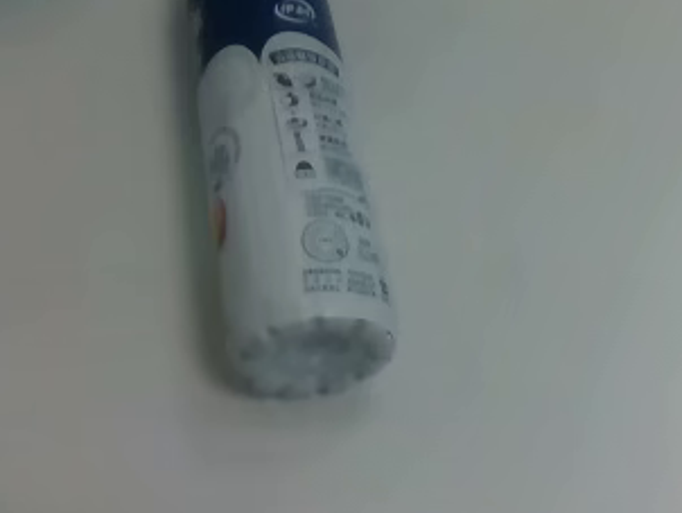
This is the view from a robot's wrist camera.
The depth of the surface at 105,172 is 45.0 cm.
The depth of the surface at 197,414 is 40.4 cm.
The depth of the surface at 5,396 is 40.8 cm.
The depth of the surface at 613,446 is 39.5 cm.
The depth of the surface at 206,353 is 41.4 cm.
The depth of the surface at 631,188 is 44.5 cm.
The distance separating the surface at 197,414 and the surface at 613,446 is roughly 12.0 cm.
